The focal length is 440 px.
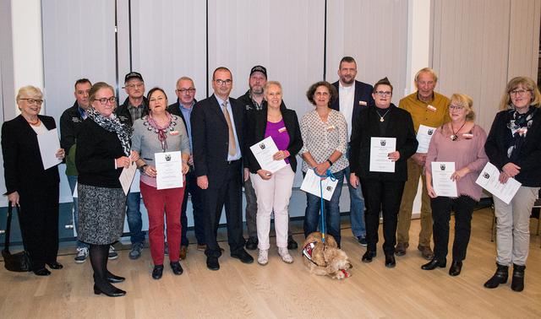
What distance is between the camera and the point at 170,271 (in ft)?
12.4

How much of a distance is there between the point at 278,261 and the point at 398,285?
108 centimetres

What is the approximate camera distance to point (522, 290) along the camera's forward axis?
3.35 metres

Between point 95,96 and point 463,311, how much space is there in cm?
289

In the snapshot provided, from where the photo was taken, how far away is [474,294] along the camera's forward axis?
331 centimetres

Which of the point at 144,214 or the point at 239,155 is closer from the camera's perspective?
the point at 239,155

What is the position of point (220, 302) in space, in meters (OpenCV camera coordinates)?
(-0.36, 1.02, 3.17)

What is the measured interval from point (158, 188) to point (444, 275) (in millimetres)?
2427

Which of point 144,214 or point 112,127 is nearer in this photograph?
point 112,127

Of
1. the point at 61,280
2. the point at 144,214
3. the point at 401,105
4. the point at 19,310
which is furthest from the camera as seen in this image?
the point at 144,214

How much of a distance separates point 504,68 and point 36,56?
5920mm

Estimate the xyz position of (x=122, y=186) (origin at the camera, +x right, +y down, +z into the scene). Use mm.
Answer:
(-1025, 191, 3090)

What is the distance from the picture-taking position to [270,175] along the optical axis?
379cm

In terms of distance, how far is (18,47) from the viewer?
426cm

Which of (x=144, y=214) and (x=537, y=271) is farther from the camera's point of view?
(x=144, y=214)

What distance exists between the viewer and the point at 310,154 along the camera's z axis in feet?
13.1

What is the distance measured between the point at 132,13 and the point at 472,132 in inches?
137

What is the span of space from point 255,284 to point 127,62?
8.90ft

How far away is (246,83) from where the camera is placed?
5.14 m

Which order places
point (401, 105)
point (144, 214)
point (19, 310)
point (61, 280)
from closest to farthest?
point (19, 310) → point (61, 280) → point (401, 105) → point (144, 214)

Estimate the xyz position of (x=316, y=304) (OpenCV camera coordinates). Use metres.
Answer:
(0.32, 1.02, 3.13)

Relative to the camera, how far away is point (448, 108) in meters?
3.70

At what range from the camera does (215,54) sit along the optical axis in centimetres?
498
